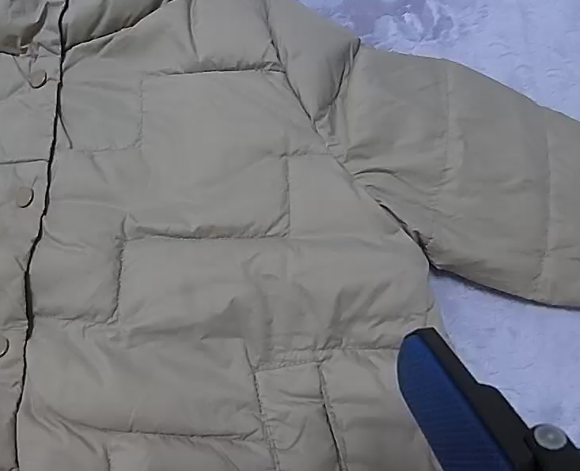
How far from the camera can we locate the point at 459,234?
30.3 centimetres

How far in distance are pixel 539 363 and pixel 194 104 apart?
1.004 ft

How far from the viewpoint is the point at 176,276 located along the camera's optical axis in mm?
270

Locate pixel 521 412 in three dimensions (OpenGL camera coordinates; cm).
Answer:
(16.8, -12.4, -29.9)

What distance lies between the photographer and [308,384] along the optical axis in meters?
0.26

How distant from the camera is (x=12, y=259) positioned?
26.1 cm

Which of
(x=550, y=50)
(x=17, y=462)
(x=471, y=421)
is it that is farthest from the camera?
(x=550, y=50)

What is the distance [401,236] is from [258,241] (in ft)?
0.29

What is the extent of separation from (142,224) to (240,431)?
135 millimetres

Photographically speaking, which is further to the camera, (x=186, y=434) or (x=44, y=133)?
(x=44, y=133)

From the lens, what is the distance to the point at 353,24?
0.38 m

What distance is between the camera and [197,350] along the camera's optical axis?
0.852ft

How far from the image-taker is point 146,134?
306 mm

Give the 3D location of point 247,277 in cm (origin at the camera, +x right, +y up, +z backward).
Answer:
(-2.4, -2.4, -27.1)

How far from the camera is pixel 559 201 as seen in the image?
0.33 meters

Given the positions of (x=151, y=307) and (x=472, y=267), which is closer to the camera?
(x=151, y=307)

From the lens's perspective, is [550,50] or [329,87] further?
[550,50]

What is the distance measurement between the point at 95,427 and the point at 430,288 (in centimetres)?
21.0

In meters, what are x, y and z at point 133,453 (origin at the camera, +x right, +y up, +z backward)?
(-0.078, -0.119, -0.232)

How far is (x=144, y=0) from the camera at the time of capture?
0.32 meters

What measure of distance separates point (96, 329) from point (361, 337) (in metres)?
0.15

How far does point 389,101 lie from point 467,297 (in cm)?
14.2

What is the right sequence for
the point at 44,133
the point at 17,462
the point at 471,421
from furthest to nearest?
the point at 44,133, the point at 17,462, the point at 471,421
